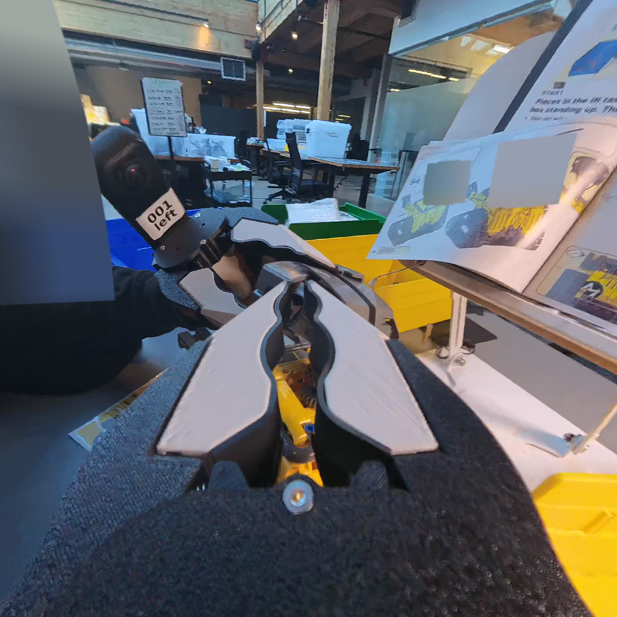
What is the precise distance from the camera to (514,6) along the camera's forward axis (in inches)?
129.99

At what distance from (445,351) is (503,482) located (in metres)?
0.405

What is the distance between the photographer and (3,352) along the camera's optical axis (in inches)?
11.43

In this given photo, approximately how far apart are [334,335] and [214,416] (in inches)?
1.82

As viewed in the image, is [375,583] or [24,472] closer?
[375,583]

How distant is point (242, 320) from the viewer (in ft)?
0.342

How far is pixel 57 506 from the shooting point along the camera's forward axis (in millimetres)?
221

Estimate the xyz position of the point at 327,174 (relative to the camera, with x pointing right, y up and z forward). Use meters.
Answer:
(0.250, 1.824, 3.923)

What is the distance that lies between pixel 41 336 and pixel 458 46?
6103mm

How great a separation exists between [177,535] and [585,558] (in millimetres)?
296

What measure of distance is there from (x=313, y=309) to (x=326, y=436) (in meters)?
0.061

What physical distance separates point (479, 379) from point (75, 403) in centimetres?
48.8

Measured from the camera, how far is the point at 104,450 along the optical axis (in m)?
0.061

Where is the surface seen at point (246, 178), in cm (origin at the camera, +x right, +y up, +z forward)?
(-56.0, 115.4, 255.2)

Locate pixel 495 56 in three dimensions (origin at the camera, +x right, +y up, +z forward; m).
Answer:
(2.551, 3.438, 4.017)

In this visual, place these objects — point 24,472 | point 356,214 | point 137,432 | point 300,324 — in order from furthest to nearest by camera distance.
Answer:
point 356,214
point 24,472
point 300,324
point 137,432

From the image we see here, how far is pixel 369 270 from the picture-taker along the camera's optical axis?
63.1 cm

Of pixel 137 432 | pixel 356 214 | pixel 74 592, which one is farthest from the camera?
pixel 356 214

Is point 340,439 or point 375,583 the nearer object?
point 375,583

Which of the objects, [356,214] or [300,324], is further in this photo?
[356,214]

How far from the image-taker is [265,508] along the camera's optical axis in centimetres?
4.9

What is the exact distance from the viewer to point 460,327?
352mm

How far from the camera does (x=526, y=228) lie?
0.692 feet
